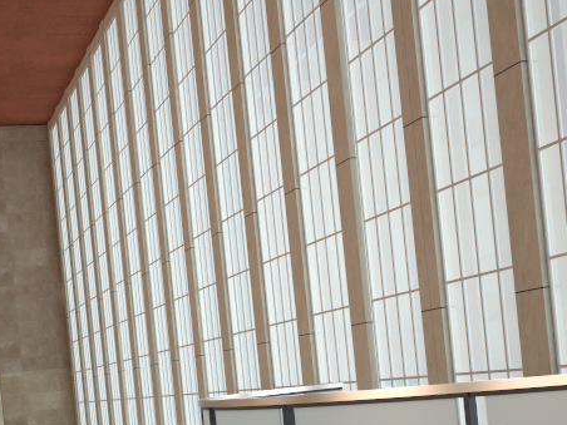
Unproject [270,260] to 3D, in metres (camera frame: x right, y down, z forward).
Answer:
(-0.35, 1.25, 29.35)

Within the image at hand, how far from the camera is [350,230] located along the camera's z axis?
949 inches

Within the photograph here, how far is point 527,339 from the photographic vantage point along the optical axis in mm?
17752

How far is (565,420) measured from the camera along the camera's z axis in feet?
27.3

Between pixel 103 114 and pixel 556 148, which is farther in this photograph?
pixel 103 114

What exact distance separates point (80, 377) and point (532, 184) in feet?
147

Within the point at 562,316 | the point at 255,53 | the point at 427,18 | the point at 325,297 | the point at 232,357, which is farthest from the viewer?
the point at 232,357

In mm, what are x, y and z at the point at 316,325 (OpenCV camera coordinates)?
(801, 2689, 26540)

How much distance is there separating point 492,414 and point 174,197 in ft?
98.4

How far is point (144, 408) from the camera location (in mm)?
44604

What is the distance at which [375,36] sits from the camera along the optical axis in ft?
75.5

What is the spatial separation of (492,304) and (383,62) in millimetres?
6019

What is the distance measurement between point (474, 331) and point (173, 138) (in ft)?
64.7

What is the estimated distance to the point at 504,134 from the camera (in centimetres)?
1830

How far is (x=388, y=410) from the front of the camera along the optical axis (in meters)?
9.46

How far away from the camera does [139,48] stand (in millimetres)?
41782

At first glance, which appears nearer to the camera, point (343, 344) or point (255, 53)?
point (343, 344)

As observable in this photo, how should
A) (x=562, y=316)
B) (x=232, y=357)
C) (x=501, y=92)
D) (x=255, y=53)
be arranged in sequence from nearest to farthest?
(x=562, y=316) → (x=501, y=92) → (x=255, y=53) → (x=232, y=357)

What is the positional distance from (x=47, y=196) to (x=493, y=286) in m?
46.5

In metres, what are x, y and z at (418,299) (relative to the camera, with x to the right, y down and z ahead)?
(2.60, 1.67, 21.56)

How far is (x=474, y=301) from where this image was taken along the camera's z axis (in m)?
19.6

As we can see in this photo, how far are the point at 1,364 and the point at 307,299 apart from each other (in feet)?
122

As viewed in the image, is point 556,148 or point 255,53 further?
point 255,53
